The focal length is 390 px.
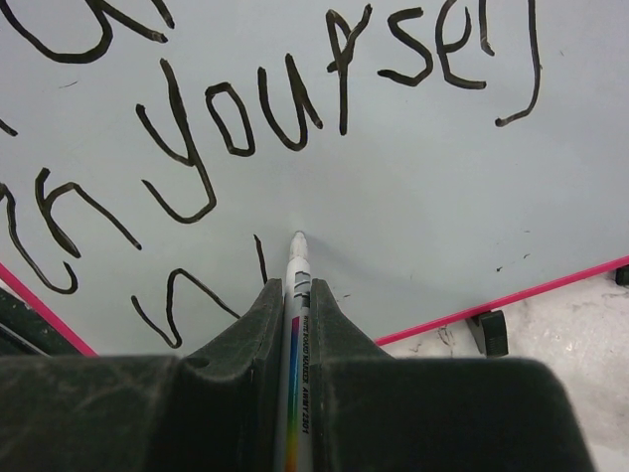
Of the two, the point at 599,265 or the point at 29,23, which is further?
the point at 599,265

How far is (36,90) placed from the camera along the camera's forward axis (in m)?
0.147

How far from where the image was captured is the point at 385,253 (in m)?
0.201

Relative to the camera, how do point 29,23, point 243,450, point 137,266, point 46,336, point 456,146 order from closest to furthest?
point 243,450, point 29,23, point 456,146, point 137,266, point 46,336

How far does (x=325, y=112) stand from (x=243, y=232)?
0.067m

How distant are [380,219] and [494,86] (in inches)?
2.93

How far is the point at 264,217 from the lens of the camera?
0.184 metres

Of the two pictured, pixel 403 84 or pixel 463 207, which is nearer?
pixel 403 84

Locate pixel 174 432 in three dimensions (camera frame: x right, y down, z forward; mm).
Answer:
(-15, 21, 41)

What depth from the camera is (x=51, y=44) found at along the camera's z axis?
14.0cm

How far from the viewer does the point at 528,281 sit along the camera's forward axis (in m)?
0.221

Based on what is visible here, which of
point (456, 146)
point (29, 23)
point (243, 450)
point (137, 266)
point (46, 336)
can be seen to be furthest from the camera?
point (46, 336)

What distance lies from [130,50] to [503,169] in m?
0.164

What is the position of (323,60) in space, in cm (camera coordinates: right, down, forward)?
(0.3, -6.8, 15.0)

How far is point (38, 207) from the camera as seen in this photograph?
6.79 inches

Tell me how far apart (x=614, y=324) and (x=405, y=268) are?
139mm

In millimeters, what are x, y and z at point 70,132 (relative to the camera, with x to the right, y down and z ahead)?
(-99, -42, 156)

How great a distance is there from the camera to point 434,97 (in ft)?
0.527

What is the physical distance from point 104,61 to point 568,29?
178mm

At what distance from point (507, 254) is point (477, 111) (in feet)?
0.275

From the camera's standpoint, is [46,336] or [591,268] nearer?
[591,268]

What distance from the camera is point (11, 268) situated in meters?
0.188

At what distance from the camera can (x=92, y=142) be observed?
0.522 feet
